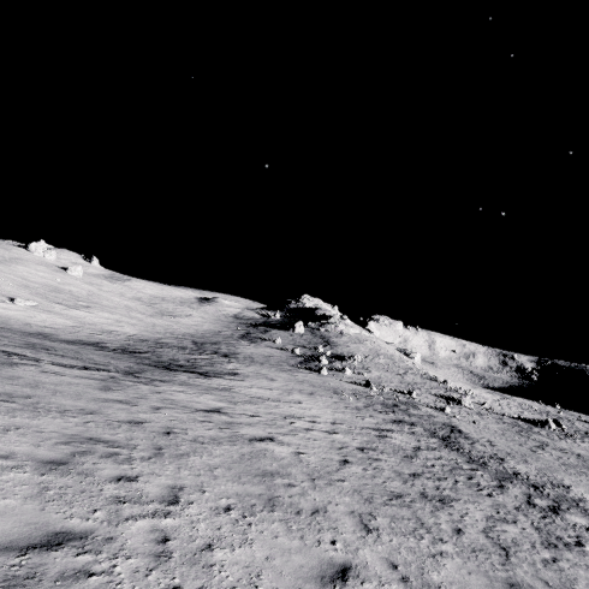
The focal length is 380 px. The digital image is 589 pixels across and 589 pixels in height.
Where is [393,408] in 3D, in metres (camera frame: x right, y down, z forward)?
(9.23, 10.41, 35.30)

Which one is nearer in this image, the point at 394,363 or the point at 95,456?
the point at 95,456

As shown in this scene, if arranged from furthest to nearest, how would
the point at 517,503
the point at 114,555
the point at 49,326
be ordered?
the point at 49,326
the point at 517,503
the point at 114,555

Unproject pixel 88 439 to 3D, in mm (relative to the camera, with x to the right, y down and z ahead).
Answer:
(-4482, 3180, 9122)

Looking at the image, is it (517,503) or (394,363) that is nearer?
(517,503)

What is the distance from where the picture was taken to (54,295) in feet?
194

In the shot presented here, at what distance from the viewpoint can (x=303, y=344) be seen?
80916mm

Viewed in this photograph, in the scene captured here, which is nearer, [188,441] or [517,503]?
[188,441]

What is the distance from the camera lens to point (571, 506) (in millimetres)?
16071

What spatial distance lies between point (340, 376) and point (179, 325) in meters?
38.4

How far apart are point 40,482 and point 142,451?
2881mm

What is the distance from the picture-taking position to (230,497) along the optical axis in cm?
826

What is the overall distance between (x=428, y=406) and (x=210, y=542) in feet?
135

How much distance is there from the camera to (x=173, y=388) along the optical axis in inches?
740

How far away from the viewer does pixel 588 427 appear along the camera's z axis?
6217cm

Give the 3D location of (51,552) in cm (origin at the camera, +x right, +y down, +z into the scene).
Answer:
(-284, 304, 502)

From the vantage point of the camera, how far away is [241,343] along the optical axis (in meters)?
70.6

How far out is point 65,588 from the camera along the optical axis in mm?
4511

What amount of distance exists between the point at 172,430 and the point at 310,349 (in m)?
66.0

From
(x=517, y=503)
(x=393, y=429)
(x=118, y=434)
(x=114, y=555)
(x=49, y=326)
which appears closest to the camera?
(x=114, y=555)

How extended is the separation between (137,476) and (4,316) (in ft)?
120

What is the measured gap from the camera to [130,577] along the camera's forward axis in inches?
196

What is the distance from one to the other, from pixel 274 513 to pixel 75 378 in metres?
10.4
